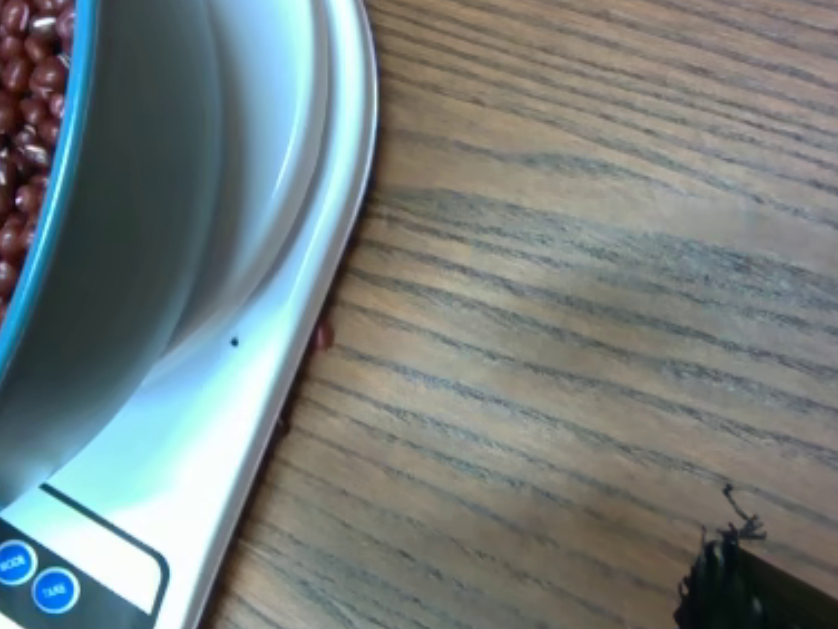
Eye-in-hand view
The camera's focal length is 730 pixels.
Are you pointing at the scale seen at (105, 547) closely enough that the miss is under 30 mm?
No
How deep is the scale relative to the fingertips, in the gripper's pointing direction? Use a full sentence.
Only counting the approach direction, the scale is forward of the fingertip plane by 60 mm.
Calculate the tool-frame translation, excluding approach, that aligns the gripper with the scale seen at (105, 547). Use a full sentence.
The in-plane displacement from the gripper axis to the scale seen at (105, 547) amounts to 56 mm to the left and 51 mm down.
